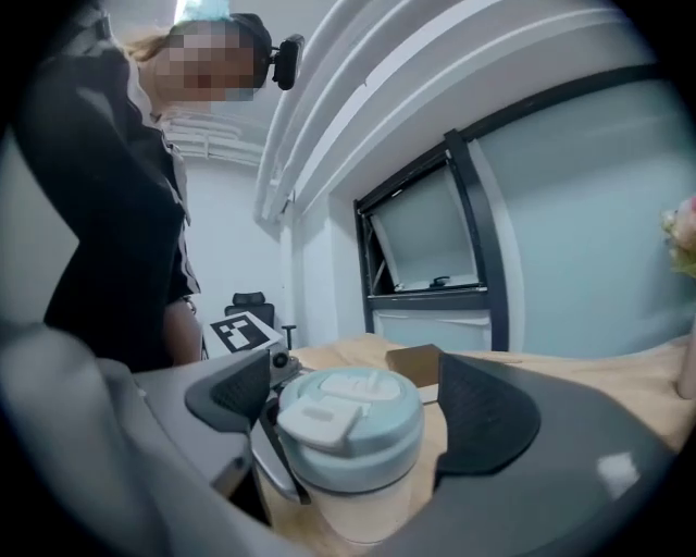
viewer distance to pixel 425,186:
0.992 m
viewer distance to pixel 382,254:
1.436 m
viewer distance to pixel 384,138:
0.743 m
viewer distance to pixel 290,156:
1.064 m
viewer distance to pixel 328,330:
1.278 m
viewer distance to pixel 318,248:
1.460 m
